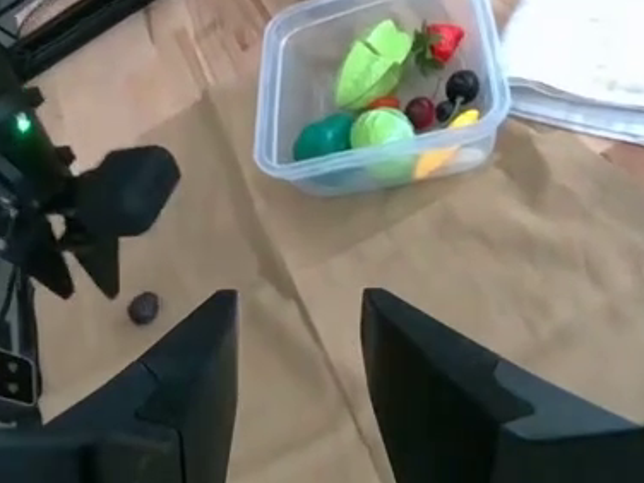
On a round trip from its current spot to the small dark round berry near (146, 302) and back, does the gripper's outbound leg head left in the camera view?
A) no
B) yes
B
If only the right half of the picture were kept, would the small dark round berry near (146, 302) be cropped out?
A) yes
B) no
A
